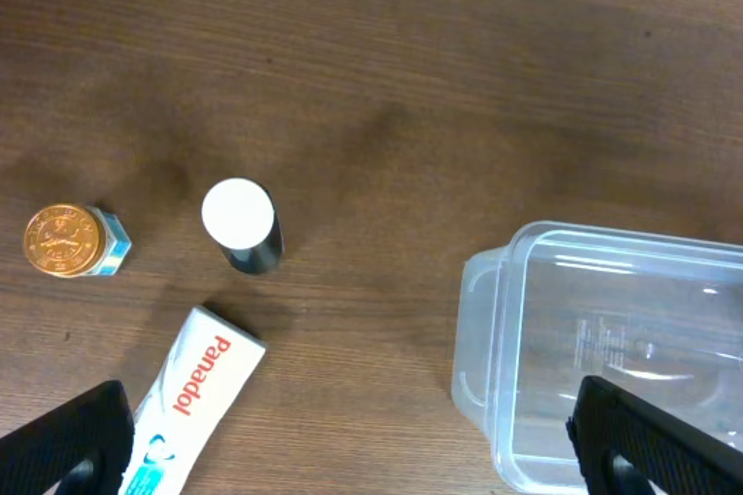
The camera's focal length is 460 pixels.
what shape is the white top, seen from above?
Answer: round
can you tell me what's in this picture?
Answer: a dark wooden surface with a panadol box, a small gold-topped container, a dark container with a white top and a clear plastic tub, with black gripper fingers at the bottom edges.
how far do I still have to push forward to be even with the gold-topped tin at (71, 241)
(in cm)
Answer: ~14.7 centimeters
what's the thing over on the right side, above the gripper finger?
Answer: a clear plastic tub
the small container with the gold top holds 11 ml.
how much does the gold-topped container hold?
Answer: 11 ml
